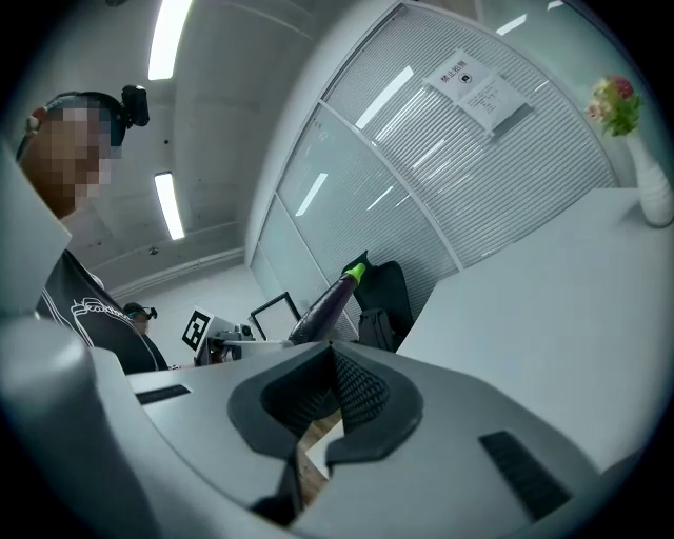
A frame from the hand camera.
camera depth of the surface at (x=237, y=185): 266 centimetres.
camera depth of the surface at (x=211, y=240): 311 centimetres.
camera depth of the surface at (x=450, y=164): 65 centimetres.
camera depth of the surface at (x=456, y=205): 70 centimetres.
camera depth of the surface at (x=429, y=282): 94 centimetres.
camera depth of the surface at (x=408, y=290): 106 centimetres.
